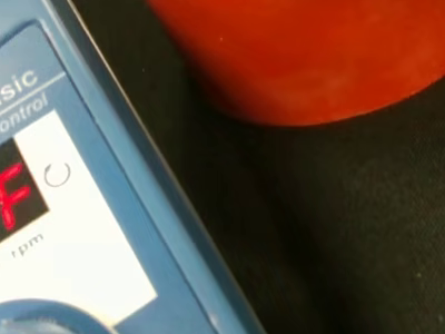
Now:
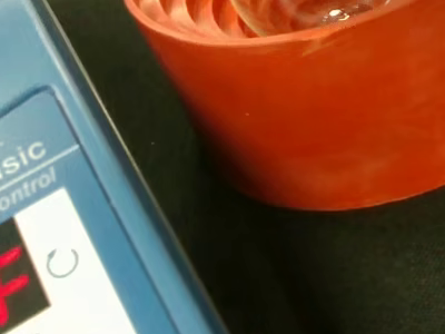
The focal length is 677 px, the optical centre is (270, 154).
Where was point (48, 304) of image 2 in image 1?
[47, 209]
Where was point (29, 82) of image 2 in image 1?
[18, 17]
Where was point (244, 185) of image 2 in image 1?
[225, 105]
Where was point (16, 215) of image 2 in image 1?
[15, 136]
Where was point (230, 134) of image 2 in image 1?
[208, 58]
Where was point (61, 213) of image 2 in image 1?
[54, 132]
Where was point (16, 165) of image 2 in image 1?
[12, 92]
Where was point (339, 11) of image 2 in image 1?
out of view
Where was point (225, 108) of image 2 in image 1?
[201, 34]
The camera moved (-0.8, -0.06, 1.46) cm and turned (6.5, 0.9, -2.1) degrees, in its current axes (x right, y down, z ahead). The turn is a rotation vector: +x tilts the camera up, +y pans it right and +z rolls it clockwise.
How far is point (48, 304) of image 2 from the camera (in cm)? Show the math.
Match in image 1: (47, 209)
Lens distortion: small
Corrected for the turn = (47, 209) rotated by (-6.5, -0.9, 2.1) degrees = (28, 279)
Parallax in y = 279 − 304 = -25 px
Pixels from centre = 279 − 154 = 125 px
Depth = (focal length × move down − pixels from centre × move ahead) ÷ parallax = (677 × (-0.06) − 125 × 1.46) ÷ (-25) = (-40.62 − 182.5) ÷ (-25) = -223.12 ÷ (-25) = 8.9 cm
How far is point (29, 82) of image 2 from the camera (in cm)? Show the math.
Match in image 1: (18, 17)
Lens distortion: small
Corrected for the turn = (18, 17) rotated by (-6.5, -0.9, 2.1) degrees = (14, 86)
Parallax in x = 14 − 29 = -15 px
Pixels from centre = 14 − 270 = -256 px
Depth = (focal length × move right − pixels from centre × move ahead) ÷ parallax = (677 × (-0.8) − (-256) × 1.46) ÷ (-15) = (-541.6 − (-373.76)) ÷ (-15) = -167.84 ÷ (-15) = 11.2 cm
